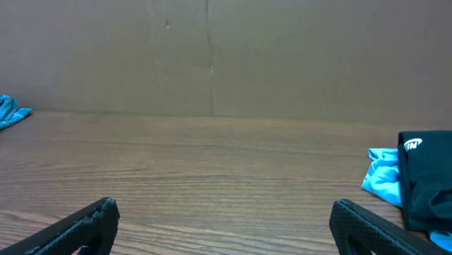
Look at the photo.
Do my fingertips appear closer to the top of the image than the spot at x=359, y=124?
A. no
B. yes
A
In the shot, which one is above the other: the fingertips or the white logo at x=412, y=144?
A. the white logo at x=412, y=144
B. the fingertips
A
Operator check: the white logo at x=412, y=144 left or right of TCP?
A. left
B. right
B
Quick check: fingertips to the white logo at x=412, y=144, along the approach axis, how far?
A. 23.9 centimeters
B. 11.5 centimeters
A
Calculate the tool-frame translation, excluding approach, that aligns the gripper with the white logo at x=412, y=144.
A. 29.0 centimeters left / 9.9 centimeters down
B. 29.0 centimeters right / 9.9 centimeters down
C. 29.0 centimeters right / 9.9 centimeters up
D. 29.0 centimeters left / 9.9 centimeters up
B
